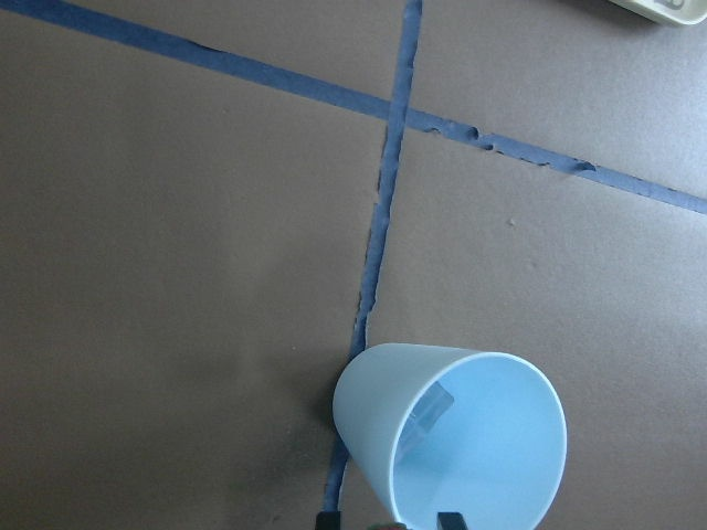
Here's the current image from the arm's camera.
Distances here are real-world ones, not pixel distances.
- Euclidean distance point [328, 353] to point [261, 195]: 8.1 cm.
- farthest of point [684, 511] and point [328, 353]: Point [684, 511].
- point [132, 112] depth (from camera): 21.1 cm.
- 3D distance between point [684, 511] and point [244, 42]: 40.0 cm.
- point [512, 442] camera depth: 21.4 cm.
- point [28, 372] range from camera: 20.0 cm.
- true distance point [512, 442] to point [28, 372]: 19.6 cm.
